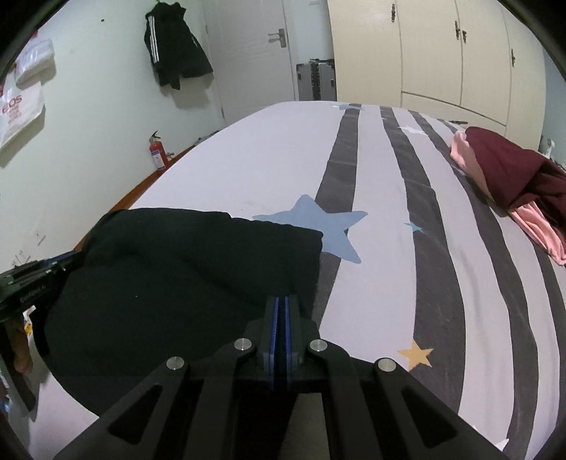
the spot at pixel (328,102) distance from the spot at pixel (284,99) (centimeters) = 134.7
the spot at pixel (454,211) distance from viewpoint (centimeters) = 18.2
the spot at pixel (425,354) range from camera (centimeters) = 9.8
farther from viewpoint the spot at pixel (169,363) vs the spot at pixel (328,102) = spot at pixel (328,102)
